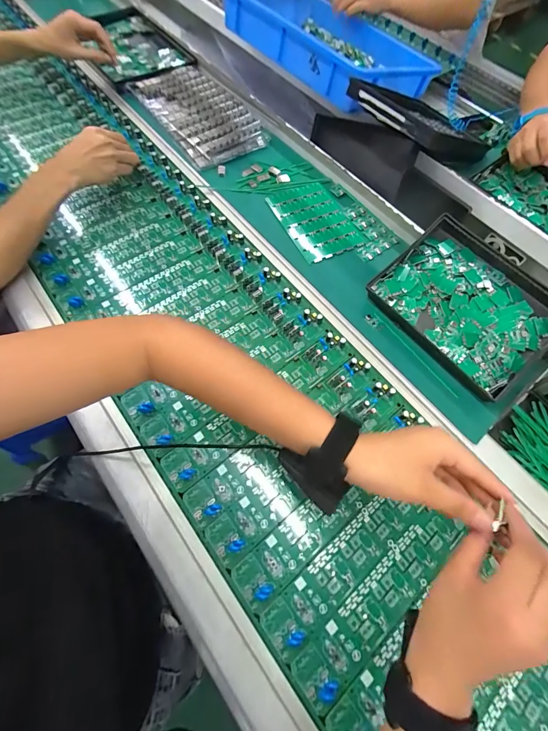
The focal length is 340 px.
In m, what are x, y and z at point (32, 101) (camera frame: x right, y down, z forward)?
(-0.522, -0.581, 0.734)

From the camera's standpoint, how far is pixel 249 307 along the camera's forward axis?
20.25 inches

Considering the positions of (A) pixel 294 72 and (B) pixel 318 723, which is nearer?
(B) pixel 318 723

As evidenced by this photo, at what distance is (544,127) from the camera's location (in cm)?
52.7

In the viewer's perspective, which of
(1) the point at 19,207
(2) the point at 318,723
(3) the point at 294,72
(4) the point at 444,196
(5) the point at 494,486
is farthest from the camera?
(3) the point at 294,72

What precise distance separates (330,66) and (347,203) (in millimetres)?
272

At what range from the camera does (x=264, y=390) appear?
30.3 cm

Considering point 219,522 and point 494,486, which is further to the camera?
point 219,522

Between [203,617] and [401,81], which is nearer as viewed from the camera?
[203,617]

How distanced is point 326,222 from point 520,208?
13.67 inches

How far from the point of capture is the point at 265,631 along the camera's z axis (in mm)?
373

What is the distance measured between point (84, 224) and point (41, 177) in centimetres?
8.6

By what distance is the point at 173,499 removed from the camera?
1.373ft

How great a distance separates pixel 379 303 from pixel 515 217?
1.037 feet

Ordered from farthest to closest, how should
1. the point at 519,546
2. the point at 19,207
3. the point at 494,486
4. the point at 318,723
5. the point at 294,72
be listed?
the point at 294,72 > the point at 19,207 > the point at 318,723 > the point at 494,486 > the point at 519,546

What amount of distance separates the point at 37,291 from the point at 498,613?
0.623m

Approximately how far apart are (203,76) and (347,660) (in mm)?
1041

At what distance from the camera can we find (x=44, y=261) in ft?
1.772

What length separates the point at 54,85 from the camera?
0.733 meters

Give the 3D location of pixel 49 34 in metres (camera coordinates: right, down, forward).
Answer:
(-0.439, -0.655, 0.643)

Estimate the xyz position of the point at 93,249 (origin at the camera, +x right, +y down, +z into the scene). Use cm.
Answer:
(-28.6, -19.1, 56.1)

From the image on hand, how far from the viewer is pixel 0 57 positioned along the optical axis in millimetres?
695

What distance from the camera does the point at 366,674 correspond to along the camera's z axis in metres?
0.358
